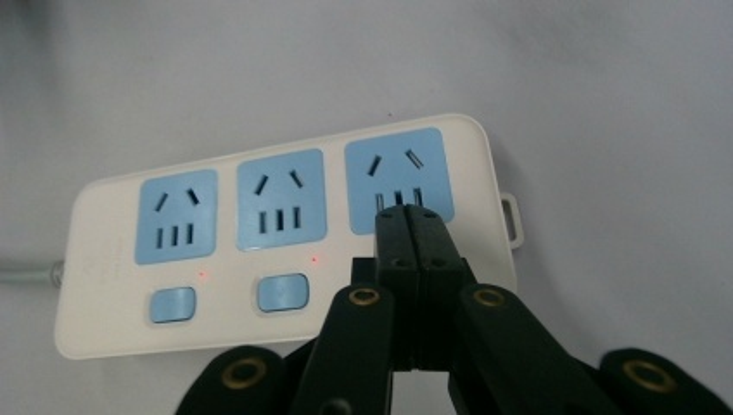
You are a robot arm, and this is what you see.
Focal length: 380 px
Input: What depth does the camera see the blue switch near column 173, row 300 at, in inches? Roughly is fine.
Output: 5
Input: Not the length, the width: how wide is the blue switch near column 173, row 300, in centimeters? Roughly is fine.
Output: 1
